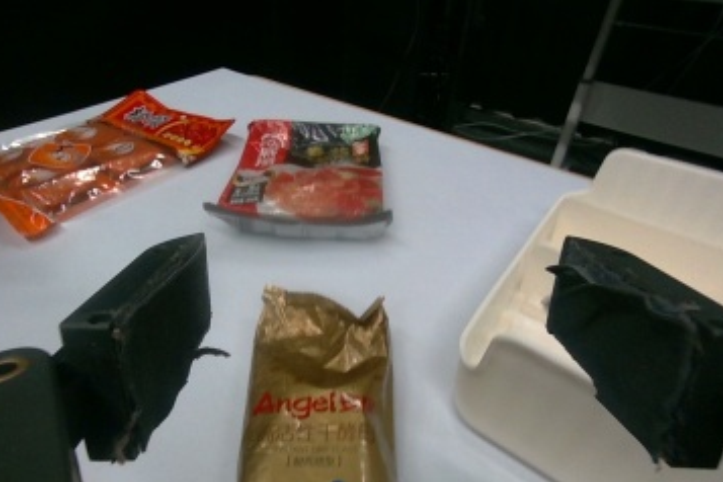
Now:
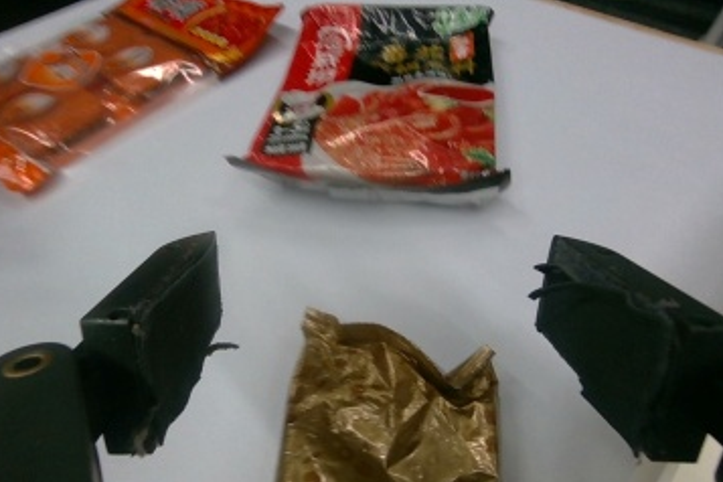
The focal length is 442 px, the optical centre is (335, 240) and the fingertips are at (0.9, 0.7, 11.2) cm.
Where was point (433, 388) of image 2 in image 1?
[349, 322]
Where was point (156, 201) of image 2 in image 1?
[141, 241]
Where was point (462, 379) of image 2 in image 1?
[366, 315]
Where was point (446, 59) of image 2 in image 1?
[350, 155]
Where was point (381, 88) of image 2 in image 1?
[307, 168]
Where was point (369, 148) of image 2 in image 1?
[301, 199]
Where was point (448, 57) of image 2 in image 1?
[352, 154]
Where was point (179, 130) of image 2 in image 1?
[156, 198]
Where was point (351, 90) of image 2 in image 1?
[286, 168]
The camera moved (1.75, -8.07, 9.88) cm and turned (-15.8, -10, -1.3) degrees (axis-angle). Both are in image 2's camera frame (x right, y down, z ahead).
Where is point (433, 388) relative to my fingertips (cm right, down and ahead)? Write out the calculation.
Match in image 1: (349, 322)
Lens distortion: small
Without the rotation = (349, 322) rotated by (15.8, 10, 1.3) degrees = (427, 200)
Shift in y = 200 - 388 = -188 px
Pixels from centre = 200 - 240 = -40 px
Depth = (focal length * move down - pixels from centre * move ahead) / shift = (442 * (-8.07) - (-40) * 9.88) / (-188) = (-3566.94 - (-395.2)) / (-188) = -3171.74 / (-188) = 16.9 cm
Right of the camera = (x - centre x) * depth / focal length = (433 - 335) * 16.9 / 442 = 3.7 cm
Down from the camera = (y - centre y) * depth / focal length = (388 - 240) * 16.9 / 442 = 5.7 cm
Offset = (right, down, depth) - fingertips = (3.7, 5.7, 16.9) - (0.9, 0.7, 11.2) = (2.8, 5.0, 5.7) cm
Would closing now pinch that exact spot? no
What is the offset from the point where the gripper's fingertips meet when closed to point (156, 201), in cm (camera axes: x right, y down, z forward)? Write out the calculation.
Match in image 1: (141, 241)
Lens distortion: small
Without the rotation = (141, 241) rotated by (15.8, 10, 1.3) degrees = (224, 116)
Shift in y = 116 - 201 = -85 px
Pixels from centre = 116 - 240 = -124 px
Depth = (focal length * move down - pixels from centre * move ahead) / shift = (442 * (-8.07) - (-124) * 9.88) / (-85) = (-3566.94 - (-1225.12)) / (-85) = -2341.82 / (-85) = 27.6 cm
Right of the camera = (x - centre x) * depth / focal length = (156 - 335) * 27.6 / 442 = -11.2 cm
Down from the camera = (y - centre y) * depth / focal length = (201 - 240) * 27.6 / 442 = -2.4 cm
Offset = (right, down, depth) - fingertips = (-11.2, -2.4, 27.6) - (0.9, 0.7, 11.2) = (-12.1, -3.1, 16.4) cm
Would closing now pinch that exact spot? no
